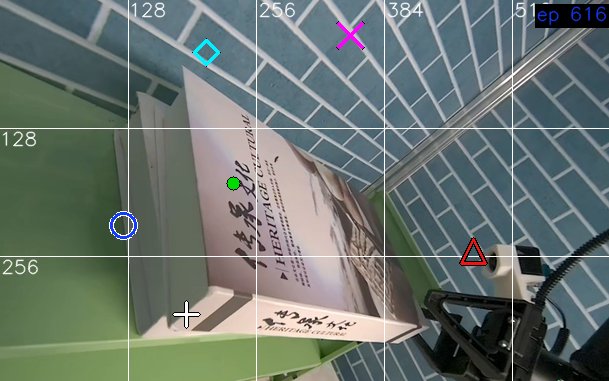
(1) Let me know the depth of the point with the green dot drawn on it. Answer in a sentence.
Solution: The point with the green dot drawn on it has a depth from the camera of 21 centimetres.
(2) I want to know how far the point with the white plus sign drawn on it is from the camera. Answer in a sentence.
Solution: The camera's distance to the point with the white plus sign drawn on it comes out to 15 centimetres.
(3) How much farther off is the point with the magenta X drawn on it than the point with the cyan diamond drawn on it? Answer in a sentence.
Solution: The point with the magenta X drawn on it sits deeper in the scene than the point with the cyan diamond drawn on it, by 8 centimetres.
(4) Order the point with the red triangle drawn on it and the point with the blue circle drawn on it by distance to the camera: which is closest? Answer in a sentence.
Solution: Between the point with the red triangle drawn on it and the point with the blue circle drawn on it, the one closer to the camera is the point with the blue circle drawn on it.
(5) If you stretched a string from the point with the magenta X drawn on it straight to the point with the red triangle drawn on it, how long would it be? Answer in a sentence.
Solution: From the point with the magenta X drawn on it to the point with the red triangle drawn on it it is 50 centimetres.
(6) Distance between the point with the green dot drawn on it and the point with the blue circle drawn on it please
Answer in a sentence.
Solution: The straight-line distance between the point with the green dot drawn on it and the point with the blue circle drawn on it is 9 centimetres.
